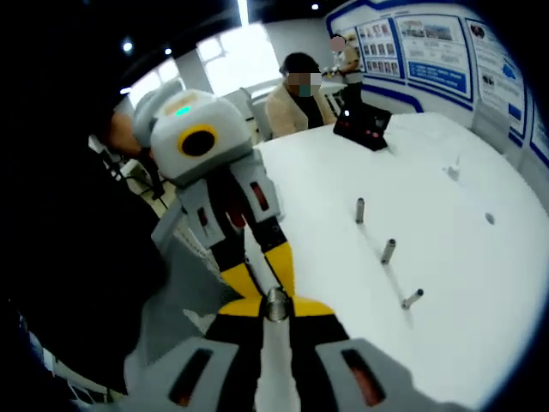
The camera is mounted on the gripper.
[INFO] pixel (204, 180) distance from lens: 14.3 cm
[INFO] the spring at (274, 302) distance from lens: 10.9 cm
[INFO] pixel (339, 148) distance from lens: 54.6 cm
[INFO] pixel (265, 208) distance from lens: 14.2 cm
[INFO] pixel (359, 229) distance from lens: 31.6 cm
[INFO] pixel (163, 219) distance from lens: 26.6 cm
